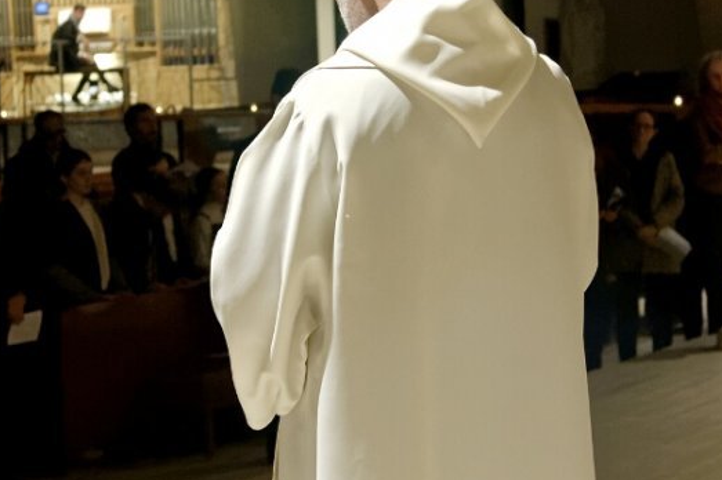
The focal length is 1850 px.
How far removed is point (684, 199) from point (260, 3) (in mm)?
9825

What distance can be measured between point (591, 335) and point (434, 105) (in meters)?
6.69

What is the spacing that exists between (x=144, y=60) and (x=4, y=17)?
6.44ft

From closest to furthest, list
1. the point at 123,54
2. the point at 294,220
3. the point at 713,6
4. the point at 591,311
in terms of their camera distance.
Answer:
1. the point at 294,220
2. the point at 591,311
3. the point at 713,6
4. the point at 123,54

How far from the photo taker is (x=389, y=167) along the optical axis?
2.60 metres

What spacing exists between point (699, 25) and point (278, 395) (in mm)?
14993

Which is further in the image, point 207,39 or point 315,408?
point 207,39

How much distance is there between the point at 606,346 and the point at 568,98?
7655 millimetres

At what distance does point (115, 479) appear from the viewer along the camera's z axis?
7.71 metres

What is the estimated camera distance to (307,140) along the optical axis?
259 cm

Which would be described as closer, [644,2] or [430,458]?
[430,458]

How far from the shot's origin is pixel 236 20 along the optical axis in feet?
60.9

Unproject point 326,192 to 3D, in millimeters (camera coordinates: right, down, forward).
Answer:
(-48, -67, 2601)

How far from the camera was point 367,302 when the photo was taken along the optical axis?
103 inches

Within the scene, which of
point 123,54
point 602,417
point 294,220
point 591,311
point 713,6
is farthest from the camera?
point 123,54

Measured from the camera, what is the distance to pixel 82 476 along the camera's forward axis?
307 inches

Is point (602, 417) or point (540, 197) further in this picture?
point (602, 417)

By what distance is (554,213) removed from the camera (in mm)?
2789

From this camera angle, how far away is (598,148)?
9431 mm

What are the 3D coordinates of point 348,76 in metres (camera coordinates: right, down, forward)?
(-0.02, -0.23, 2.60)

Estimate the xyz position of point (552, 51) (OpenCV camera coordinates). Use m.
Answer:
(1.93, -1.89, 18.41)

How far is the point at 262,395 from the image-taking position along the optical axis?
8.64ft

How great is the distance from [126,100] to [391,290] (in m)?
15.2
